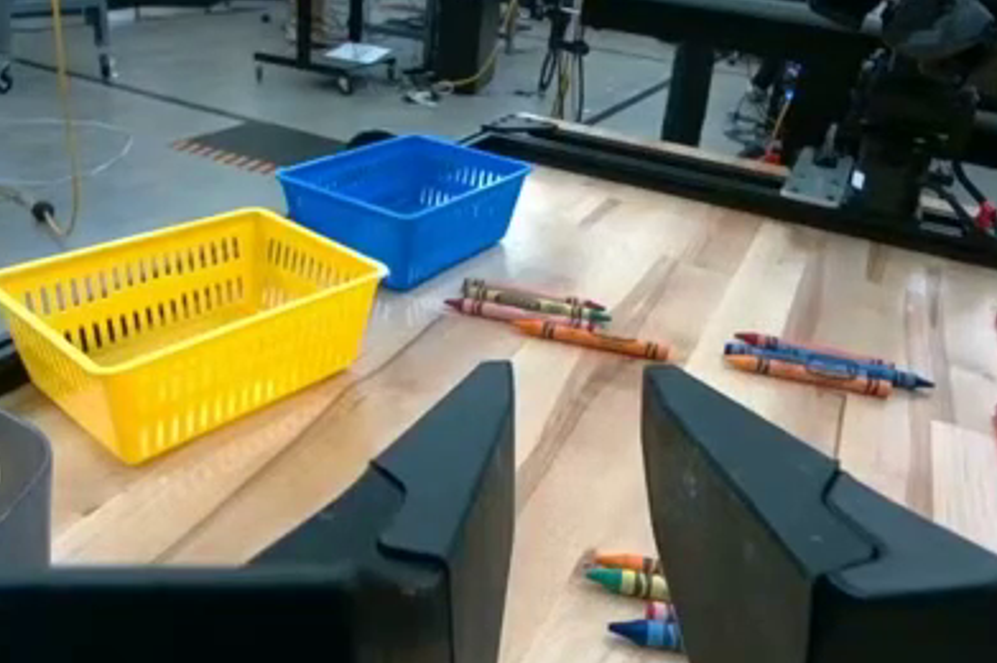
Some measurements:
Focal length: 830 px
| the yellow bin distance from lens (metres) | 0.342 |
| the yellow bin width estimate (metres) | 0.154 |
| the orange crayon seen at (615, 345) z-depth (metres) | 0.478 |
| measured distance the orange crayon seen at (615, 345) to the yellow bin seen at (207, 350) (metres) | 0.231 |
